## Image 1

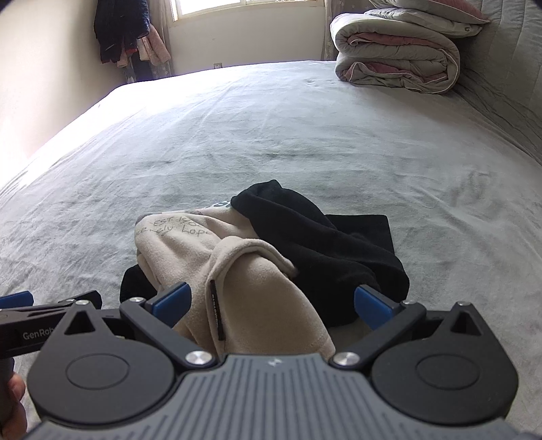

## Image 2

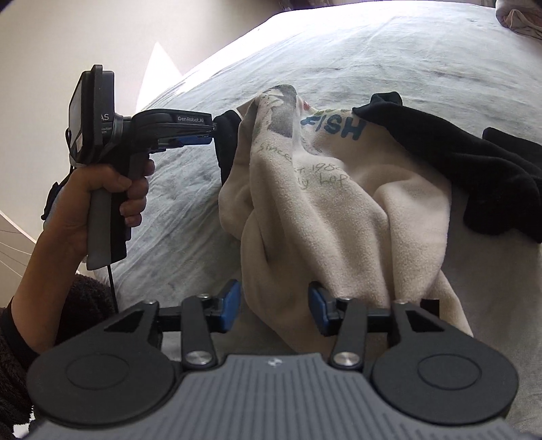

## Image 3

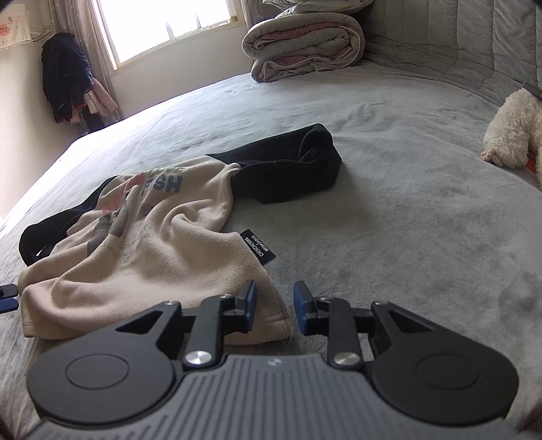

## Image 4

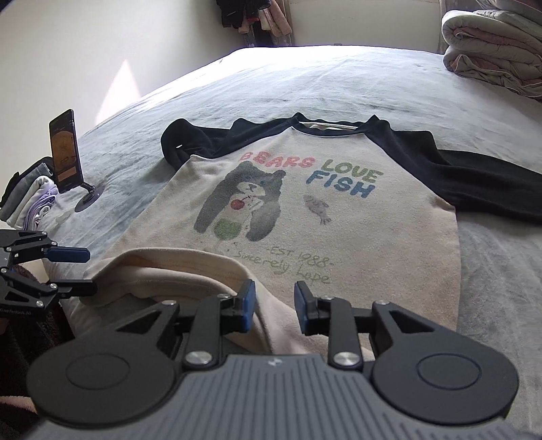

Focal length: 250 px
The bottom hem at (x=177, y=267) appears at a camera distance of 18.6 centimetres.
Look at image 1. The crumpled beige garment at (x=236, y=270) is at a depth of 15.5 centimetres.
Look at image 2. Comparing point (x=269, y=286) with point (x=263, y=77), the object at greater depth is point (x=263, y=77).
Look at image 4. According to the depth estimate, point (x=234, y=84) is 79.2 centimetres from the camera.
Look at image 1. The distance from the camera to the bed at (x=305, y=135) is 49.6 centimetres.
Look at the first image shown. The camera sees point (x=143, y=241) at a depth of 20.8 centimetres.
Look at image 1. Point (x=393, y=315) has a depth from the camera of 8.8 centimetres.
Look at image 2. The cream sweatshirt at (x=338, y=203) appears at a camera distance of 15.1 centimetres.
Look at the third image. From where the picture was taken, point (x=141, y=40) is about 186.9 centimetres away.
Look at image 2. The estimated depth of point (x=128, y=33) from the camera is 121.2 centimetres.
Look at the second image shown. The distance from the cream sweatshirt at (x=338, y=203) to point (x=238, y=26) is 252.2 centimetres.
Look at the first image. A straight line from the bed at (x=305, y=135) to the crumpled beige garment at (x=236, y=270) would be 41.2 centimetres long.
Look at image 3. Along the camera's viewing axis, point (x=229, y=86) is 105.2 centimetres out.
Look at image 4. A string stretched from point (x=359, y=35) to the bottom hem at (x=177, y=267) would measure 269.2 centimetres.
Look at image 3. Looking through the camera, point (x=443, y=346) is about 5.3 centimetres away.
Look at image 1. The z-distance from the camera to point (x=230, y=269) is 15.5 centimetres.
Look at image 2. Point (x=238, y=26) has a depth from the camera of 181.8 centimetres.
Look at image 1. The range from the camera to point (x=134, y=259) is 29.6 centimetres.
